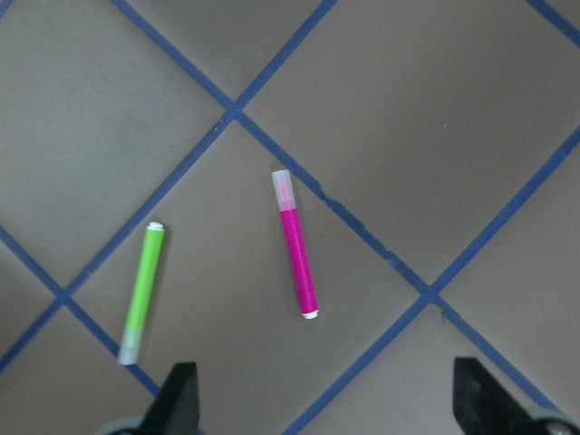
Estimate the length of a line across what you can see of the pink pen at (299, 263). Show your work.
Physical size: about 13.2 cm
Opposite edges: (280, 170), (311, 318)
Size in pixels = sqrt((311 - 280)^2 + (318 - 170)^2) = 151 px
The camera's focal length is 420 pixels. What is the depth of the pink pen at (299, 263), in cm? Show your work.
Distance from the camera = focal length * physical size / size in pixels = 420 * 13.2 / 151 = 36.7 cm
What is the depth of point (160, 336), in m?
0.39
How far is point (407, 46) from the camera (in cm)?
36.2
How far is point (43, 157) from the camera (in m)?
0.40
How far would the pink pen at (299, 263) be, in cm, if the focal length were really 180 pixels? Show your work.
Distance from the camera = focal length * physical size / size in pixels = 180 * 13.2 / 151 = 15.7 cm
